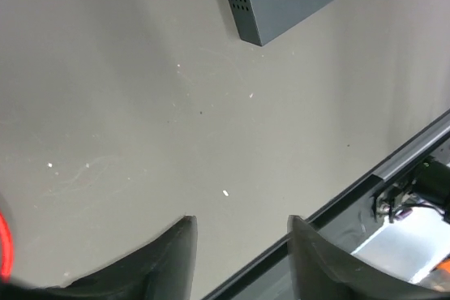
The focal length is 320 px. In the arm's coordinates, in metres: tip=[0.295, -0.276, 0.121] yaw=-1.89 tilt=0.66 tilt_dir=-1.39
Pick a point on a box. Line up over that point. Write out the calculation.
Box: pixel (282, 7)
Where the gripper would land: (157, 143)
Offset right in the picture ≈ 0.085 m
Offset up in the picture ≈ 0.083 m
Picture right, in the arm's axes = (cos(yaw), sin(yaw)) = (cos(-1.89), sin(-1.89)) = (-0.314, -0.949)
Picture up, in the arm's axes = (-sin(yaw), cos(yaw)) = (0.949, -0.314)
Move = offset right × picture right + offset up × picture up = 0.085 × (-0.314, -0.949) + 0.083 × (0.949, -0.314) = (0.052, -0.107) m
Target = tip + move = (0.295, -0.276) + (0.052, -0.107) = (0.347, -0.383) m
Distance to move = √(0.052² + (-0.107)²) = 0.119 m
Lined up before the move (within 0.02 m)? 0.119 ≥ 0.02, so no
